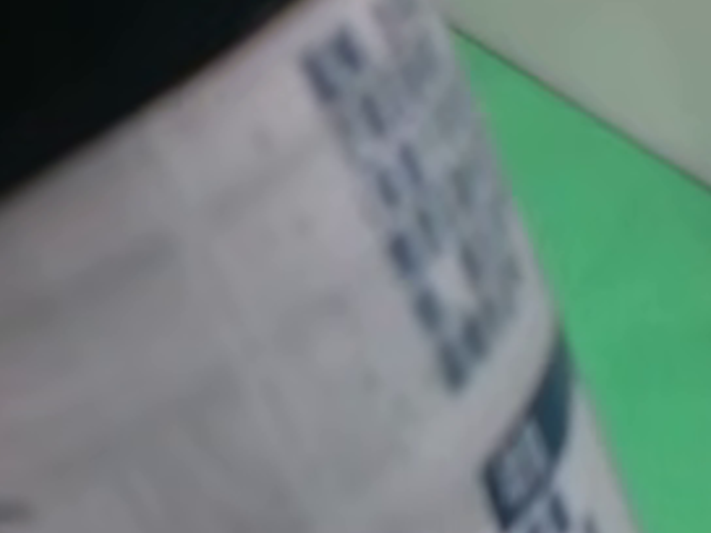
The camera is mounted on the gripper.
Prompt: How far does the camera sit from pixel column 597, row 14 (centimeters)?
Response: 49.2

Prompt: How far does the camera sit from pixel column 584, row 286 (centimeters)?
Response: 44.5

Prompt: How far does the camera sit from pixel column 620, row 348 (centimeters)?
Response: 43.3

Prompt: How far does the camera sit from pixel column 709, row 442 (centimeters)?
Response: 41.9

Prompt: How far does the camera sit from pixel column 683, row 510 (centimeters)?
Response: 40.3

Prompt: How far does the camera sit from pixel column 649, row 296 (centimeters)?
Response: 44.8

